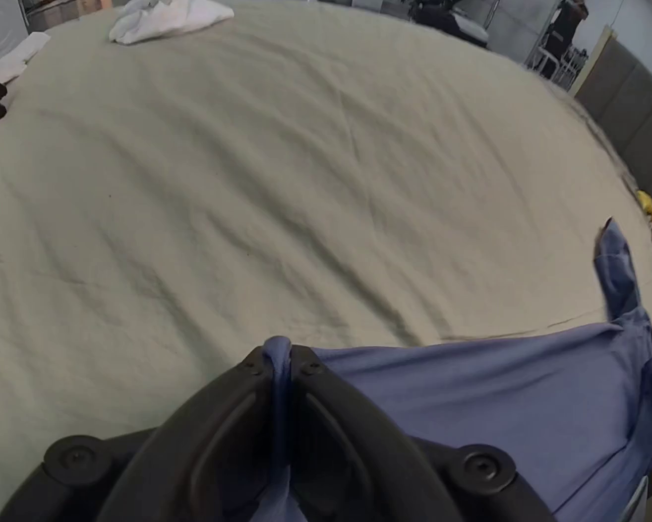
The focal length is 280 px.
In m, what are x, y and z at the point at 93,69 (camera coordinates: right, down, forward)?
(-0.332, -0.276, 0.243)

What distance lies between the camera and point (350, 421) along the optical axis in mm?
68

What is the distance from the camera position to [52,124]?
186mm

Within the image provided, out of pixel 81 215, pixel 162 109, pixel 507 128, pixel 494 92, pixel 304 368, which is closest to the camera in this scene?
pixel 304 368

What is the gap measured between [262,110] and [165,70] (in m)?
0.163

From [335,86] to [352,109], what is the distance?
0.051m

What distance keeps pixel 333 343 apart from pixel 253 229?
0.299 ft

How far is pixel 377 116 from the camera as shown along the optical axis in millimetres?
278

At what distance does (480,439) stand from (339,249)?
0.172 m

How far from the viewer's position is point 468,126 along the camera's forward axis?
0.321 meters

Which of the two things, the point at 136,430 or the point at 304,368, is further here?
the point at 136,430

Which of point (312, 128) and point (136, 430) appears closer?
point (136, 430)

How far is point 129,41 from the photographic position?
28.3 centimetres

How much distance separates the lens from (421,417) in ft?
0.507

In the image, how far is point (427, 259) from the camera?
20.8 centimetres

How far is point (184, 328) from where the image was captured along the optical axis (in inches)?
5.84

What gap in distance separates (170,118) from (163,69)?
0.124 meters

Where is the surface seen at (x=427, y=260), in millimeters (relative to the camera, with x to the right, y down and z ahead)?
(78, 1, 208)

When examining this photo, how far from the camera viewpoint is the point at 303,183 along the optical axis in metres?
0.212

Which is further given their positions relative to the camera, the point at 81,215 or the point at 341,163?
the point at 341,163

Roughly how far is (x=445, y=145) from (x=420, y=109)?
66 mm

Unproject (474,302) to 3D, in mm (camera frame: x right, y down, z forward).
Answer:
(116, 34, 201)

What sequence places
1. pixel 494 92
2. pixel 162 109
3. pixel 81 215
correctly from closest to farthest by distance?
pixel 81 215 < pixel 162 109 < pixel 494 92
